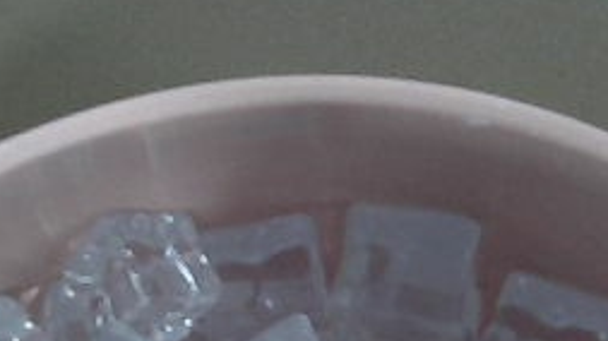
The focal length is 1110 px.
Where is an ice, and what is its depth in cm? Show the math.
Position in the image: (138, 270)
Edges: (53, 284), (211, 273)
Size in the image = √((211 - 53)² + (284 - 273)²) = 158 px
Physical size ≈ 2.7 cm
Distance from the camera = focal length · physical size / size in the image = 1110 · 2.7 / 158 = 19.0 cm
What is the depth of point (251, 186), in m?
0.18
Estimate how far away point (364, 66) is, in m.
0.24
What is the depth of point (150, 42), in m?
0.24
